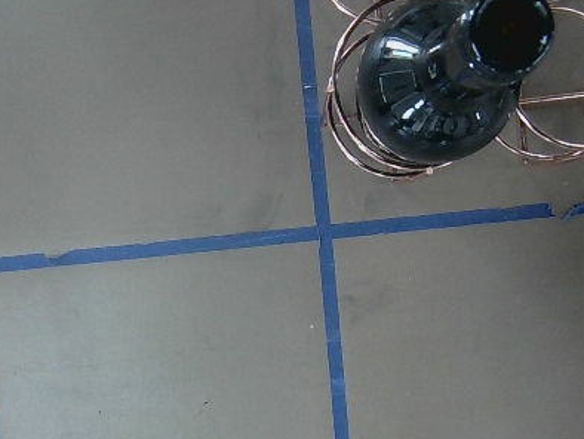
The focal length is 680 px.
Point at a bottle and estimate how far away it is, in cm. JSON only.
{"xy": [448, 60], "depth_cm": 24.7}
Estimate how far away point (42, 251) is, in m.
0.464
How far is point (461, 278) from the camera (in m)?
0.465
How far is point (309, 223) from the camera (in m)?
0.461
